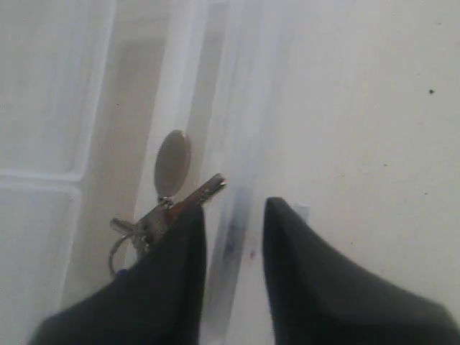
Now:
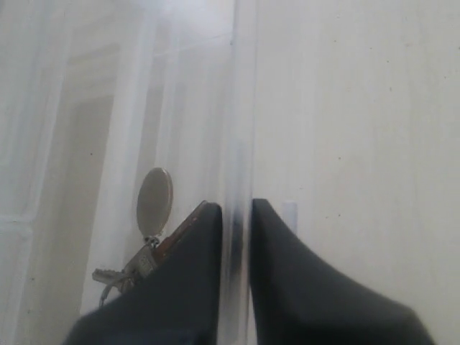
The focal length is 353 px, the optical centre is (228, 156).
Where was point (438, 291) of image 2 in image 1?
out of view
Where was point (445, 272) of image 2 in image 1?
out of view
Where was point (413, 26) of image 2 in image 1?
out of view
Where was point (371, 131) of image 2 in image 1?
out of view
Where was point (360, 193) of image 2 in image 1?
out of view
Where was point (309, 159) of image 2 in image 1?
[455, 165]
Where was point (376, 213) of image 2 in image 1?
out of view
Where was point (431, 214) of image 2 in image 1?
out of view
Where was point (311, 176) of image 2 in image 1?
[455, 187]
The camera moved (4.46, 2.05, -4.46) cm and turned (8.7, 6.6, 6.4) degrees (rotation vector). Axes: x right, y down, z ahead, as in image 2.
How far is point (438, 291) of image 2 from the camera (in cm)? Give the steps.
Match in image 1: out of view, so can't triangulate
Depth by eye ≈ 18.6 cm
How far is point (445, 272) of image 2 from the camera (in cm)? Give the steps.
Match in image 1: out of view, so can't triangulate
Depth by eye ≈ 18.7 cm
